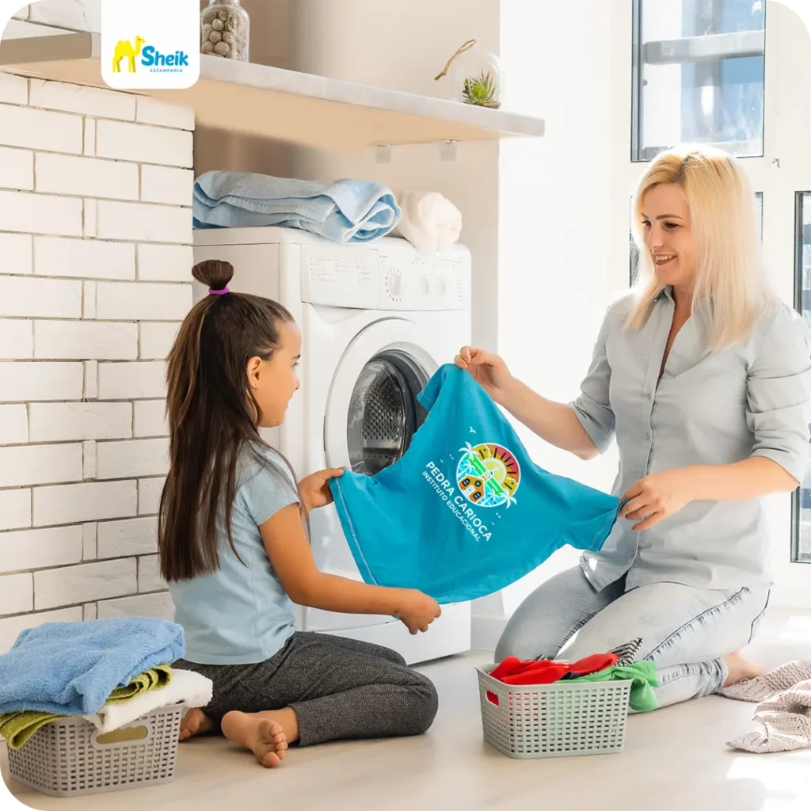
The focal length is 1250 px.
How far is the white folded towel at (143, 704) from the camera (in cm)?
193.2
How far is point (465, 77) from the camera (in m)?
3.055
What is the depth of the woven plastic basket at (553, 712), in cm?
212.5
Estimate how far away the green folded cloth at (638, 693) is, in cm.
224.6
